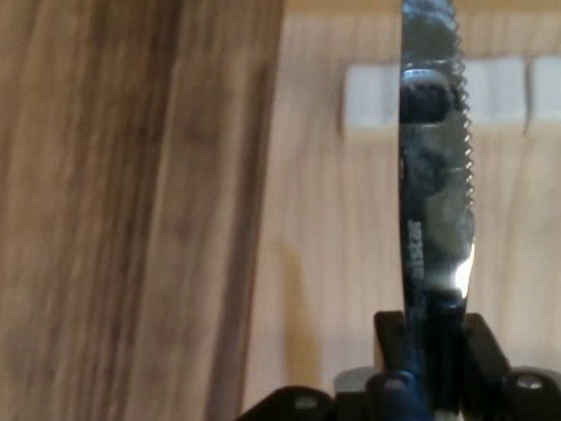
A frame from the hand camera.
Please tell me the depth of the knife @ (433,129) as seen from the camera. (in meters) Estimated at 0.170 meters.
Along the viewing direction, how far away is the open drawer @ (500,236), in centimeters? I'd say 46.5 centimeters.
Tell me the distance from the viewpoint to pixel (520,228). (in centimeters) I'd say 46.5 centimeters.
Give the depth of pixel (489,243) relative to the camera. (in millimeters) The camera is 465 millimeters from pixel (489,243).
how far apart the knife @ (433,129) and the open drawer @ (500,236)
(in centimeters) Somewhere around 31.2 centimeters.
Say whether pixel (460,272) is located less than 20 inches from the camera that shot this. Yes.
